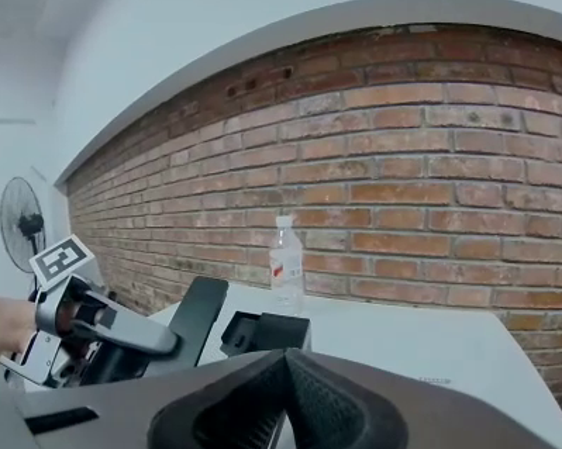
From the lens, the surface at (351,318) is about 43cm away.
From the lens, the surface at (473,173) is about 37cm away.
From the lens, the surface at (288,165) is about 57cm away.
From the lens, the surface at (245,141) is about 62cm away.
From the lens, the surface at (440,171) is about 40cm away.
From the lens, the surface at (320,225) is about 54cm away.
